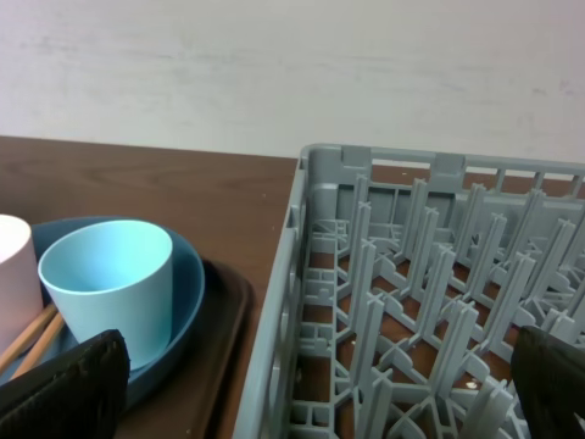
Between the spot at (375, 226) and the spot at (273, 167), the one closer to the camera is the spot at (375, 226).
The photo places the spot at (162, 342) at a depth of 27.3 centimetres.
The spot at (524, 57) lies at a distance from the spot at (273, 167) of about 37.4 centimetres.
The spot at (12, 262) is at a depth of 24.8 centimetres.
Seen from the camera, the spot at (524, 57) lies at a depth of 51.0 centimetres.
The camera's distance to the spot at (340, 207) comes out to 42.4 centimetres.
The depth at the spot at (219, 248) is 41.2 centimetres.
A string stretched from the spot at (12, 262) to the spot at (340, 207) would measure 28.6 centimetres.
